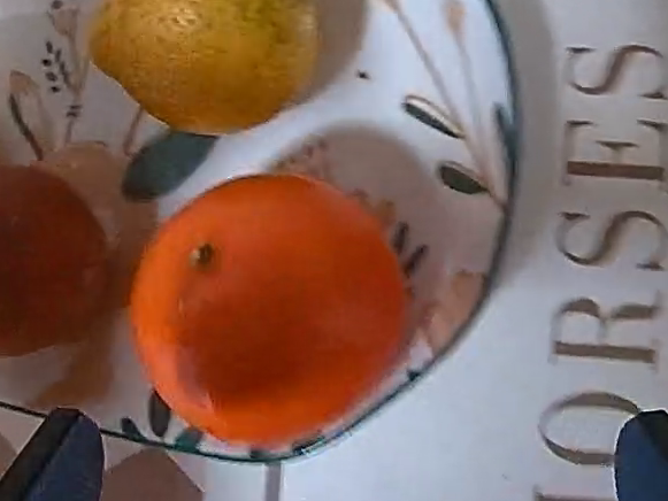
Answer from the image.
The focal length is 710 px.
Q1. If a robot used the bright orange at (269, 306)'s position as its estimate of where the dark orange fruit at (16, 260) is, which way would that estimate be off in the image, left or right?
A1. right

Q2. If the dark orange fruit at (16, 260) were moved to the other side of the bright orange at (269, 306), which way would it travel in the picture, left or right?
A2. right

